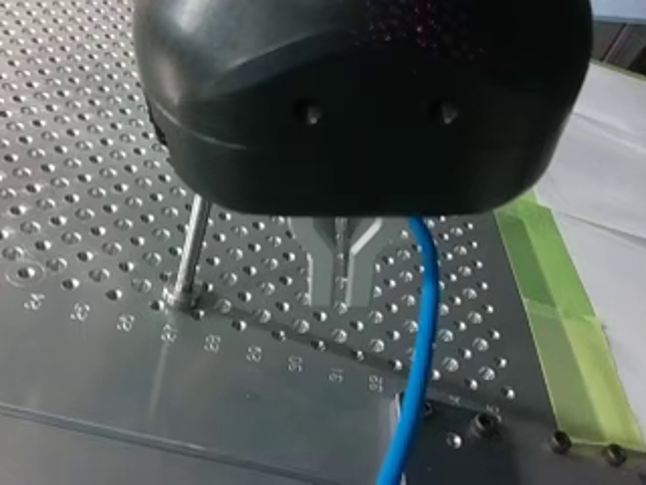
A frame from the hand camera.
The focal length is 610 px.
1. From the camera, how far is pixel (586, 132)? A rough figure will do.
66 cm.
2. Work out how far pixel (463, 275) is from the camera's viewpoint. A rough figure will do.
38 cm.
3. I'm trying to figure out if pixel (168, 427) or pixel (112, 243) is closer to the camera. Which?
Pixel (168, 427).
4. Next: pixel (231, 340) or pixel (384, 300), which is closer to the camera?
Pixel (231, 340).
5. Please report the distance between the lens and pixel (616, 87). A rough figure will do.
80 cm.
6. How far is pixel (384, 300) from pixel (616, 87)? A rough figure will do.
62 cm.
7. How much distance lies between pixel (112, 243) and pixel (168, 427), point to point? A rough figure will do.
11 cm.
